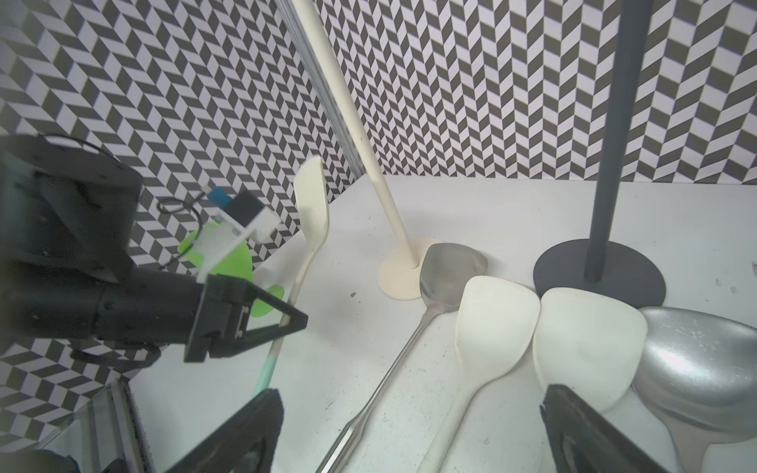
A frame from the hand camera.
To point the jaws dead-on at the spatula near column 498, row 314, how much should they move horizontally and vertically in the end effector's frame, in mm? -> Right by 122 millimetres / down by 122 millimetres.
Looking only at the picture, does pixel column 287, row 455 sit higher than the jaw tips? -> No.
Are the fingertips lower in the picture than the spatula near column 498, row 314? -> Yes.
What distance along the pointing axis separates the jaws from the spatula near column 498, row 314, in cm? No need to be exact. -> 19 centimetres.
